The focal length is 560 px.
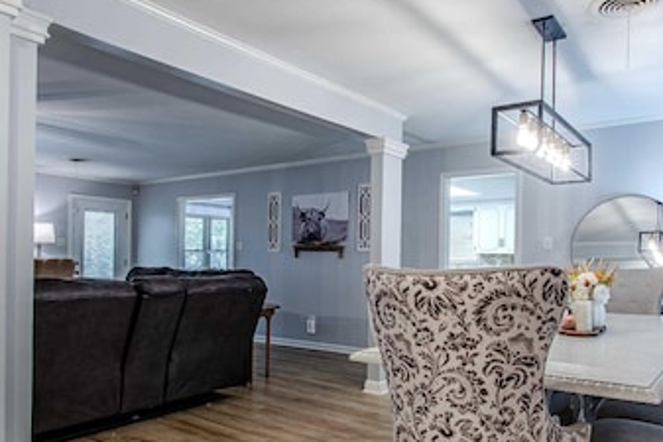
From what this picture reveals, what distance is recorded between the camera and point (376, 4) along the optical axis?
2776mm

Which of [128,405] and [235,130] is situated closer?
[128,405]

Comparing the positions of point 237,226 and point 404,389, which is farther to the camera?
point 237,226

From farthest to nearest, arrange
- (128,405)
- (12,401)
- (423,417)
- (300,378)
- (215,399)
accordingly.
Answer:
(300,378) → (215,399) → (128,405) → (12,401) → (423,417)

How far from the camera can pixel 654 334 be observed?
96.2 inches

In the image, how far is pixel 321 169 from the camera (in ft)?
22.3

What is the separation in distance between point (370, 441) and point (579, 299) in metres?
1.51

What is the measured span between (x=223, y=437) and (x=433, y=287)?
2439mm

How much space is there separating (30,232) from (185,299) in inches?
65.9

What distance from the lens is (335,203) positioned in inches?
262

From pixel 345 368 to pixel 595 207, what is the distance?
274cm

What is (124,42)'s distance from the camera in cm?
272

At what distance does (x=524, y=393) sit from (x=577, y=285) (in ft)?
4.41

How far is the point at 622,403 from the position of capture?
98.3 inches

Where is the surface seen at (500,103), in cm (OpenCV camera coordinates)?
(130, -89, 437)

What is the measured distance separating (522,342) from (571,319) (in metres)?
1.37

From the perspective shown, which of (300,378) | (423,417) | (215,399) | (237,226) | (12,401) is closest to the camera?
(423,417)

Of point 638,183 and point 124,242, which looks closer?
point 638,183

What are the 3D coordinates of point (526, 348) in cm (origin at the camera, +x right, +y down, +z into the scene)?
(47, 31, 133)

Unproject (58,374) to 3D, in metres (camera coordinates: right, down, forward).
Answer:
(-1.57, 0.89, 3.14)

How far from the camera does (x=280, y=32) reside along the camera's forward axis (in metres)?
3.14

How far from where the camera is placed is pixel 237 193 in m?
7.70

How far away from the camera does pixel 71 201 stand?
27.0ft
